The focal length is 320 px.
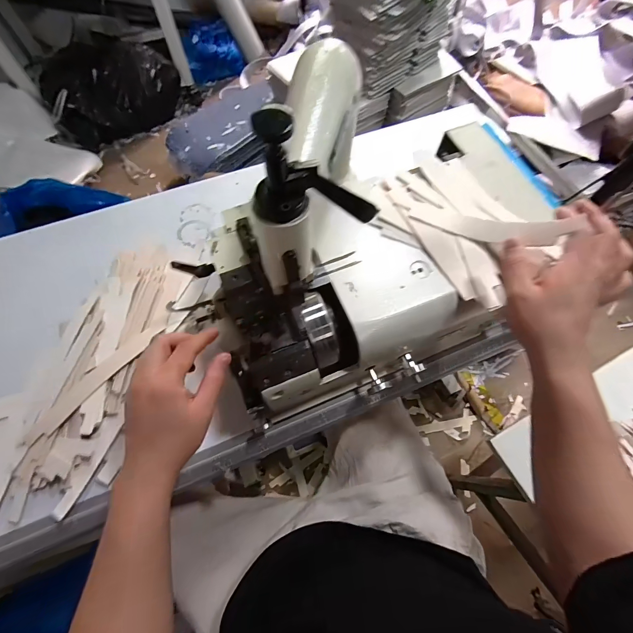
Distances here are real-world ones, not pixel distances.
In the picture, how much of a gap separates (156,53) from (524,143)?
1.771 meters

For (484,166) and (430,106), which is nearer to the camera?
(484,166)

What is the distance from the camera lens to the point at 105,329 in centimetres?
48.7

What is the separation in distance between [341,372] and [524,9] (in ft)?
7.818

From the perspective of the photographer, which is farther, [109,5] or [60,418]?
[109,5]

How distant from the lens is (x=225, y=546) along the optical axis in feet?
1.736

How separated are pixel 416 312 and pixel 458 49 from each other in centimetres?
183.6

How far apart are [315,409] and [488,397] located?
0.939 meters

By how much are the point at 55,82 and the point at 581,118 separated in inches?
91.70

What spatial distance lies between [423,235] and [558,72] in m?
1.794

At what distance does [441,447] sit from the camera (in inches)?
44.19

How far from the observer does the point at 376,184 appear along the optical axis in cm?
44.8

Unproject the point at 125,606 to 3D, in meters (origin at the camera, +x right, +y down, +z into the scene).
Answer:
(-0.159, 0.241, 0.269)

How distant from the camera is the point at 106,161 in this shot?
1.560 m

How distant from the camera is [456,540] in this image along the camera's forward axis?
0.423m

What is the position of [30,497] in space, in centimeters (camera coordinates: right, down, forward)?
(-37.5, 23.8, 42.5)

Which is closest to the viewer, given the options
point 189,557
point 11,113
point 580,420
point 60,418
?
point 580,420

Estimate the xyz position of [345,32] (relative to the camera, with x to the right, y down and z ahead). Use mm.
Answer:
(91, -881, 1004)

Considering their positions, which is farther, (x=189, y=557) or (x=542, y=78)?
(x=542, y=78)

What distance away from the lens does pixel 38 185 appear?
3.969 feet

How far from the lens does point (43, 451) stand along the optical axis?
0.431m

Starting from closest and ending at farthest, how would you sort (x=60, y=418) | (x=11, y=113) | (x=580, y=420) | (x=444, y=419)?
(x=580, y=420)
(x=60, y=418)
(x=444, y=419)
(x=11, y=113)

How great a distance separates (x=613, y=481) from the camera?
0.968 feet
